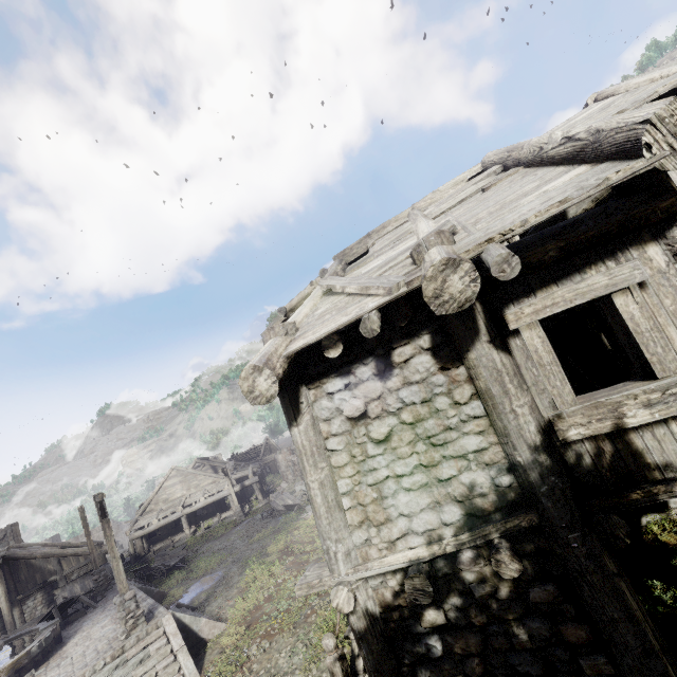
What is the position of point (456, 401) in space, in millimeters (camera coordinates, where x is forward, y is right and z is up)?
(4027, 1403, -749)

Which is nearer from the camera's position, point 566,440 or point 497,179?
point 566,440

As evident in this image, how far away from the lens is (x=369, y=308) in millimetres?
3926

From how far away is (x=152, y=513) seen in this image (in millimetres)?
31797

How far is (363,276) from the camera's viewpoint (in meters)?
5.61

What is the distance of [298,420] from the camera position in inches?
184

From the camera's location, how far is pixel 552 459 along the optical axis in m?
3.54

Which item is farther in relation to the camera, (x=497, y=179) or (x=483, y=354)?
(x=497, y=179)

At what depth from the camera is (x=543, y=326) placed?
7852 mm

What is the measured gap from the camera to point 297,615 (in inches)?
438

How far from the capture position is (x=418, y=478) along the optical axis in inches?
163

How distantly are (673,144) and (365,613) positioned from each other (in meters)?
5.73

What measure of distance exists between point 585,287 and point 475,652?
13.7 feet

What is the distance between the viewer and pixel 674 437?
3330 millimetres

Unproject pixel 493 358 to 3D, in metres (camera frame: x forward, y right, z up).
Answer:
(3.75, 1.72, -0.22)

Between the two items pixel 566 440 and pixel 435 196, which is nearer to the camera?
pixel 566 440

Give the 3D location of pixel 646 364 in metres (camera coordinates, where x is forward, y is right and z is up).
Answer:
(3.47, 3.16, -0.27)

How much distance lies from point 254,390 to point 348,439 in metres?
1.41

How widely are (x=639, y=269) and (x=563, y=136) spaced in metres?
2.15

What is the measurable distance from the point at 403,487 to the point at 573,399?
217cm

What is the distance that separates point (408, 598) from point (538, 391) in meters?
2.85

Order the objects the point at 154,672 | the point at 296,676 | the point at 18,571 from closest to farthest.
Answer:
the point at 296,676 < the point at 154,672 < the point at 18,571

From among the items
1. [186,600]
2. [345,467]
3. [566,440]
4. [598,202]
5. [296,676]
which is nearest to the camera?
[566,440]
